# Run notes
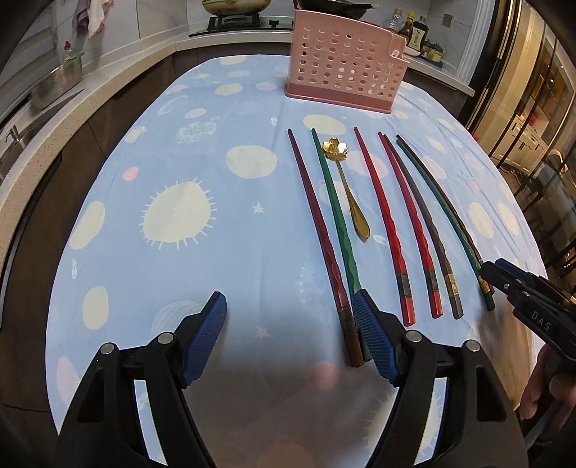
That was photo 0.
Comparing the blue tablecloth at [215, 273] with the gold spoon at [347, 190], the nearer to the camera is the blue tablecloth.
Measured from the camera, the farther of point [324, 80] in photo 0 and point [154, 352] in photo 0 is point [324, 80] in photo 0.
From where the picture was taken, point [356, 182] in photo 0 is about 20 cm away.
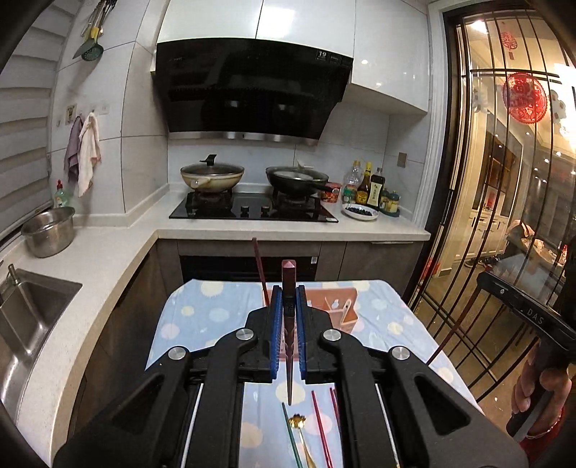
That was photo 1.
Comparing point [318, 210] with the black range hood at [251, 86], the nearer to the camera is the black range hood at [251, 86].
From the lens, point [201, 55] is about 66 cm away.
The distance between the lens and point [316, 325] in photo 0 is 13 cm.
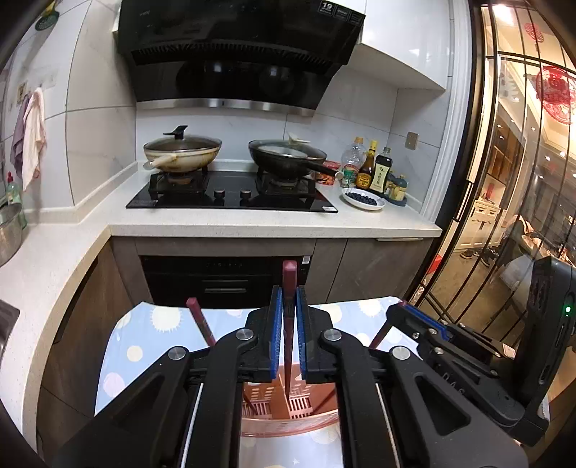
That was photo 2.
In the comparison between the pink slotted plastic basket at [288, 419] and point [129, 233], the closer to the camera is the pink slotted plastic basket at [288, 419].
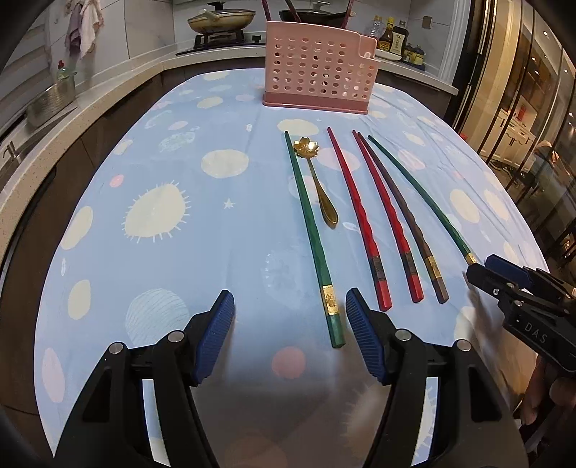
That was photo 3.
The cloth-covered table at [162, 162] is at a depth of 21 cm.
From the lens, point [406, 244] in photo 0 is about 17 cm away.
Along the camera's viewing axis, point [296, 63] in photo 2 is 71 cm out.
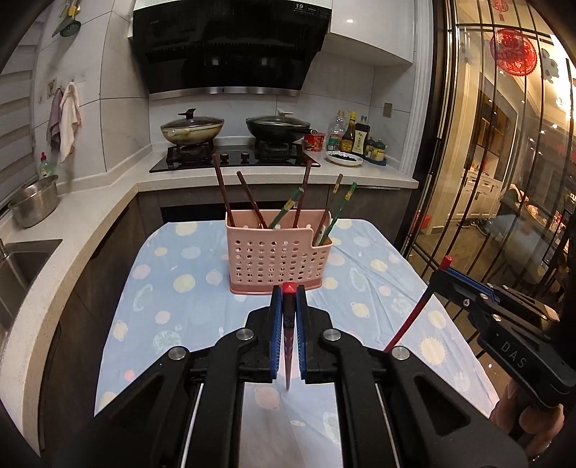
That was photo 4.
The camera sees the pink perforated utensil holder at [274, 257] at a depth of 37 cm.
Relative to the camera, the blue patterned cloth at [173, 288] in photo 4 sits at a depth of 38 cm.
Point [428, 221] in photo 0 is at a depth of 18 cm.
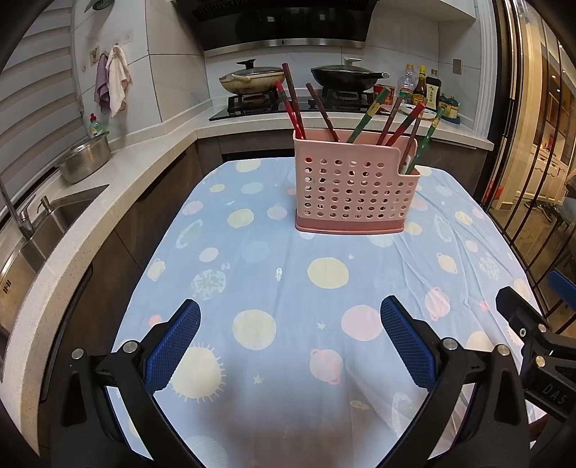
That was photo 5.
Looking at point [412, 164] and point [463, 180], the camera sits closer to point [412, 164].
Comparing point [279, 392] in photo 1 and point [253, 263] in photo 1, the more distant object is point [253, 263] in photo 1.
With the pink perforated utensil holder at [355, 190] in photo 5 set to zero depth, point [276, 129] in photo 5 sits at 42 cm.
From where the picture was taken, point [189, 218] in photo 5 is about 38 cm away.
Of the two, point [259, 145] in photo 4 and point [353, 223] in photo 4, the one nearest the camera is point [353, 223] in photo 4.
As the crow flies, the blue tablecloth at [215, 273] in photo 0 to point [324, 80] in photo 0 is 30 cm.
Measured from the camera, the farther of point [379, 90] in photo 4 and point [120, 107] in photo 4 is point [379, 90] in photo 4.
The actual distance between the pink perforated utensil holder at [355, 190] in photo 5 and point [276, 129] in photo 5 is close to 54 cm.
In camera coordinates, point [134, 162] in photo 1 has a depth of 73 cm.
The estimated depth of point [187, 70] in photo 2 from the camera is 67 cm.
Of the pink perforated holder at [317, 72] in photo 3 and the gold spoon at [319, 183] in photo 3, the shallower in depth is the gold spoon.
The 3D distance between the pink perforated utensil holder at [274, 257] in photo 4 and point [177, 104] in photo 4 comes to 121 cm.
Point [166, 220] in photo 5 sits 58 cm from the camera.
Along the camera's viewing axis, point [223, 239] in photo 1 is 82 cm out.
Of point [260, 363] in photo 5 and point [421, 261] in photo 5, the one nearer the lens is point [260, 363] in photo 5.
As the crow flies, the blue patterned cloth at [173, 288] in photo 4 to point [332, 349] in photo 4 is 40 cm.
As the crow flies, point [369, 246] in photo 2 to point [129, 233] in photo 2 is 82 cm.
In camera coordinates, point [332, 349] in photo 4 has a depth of 7 cm.
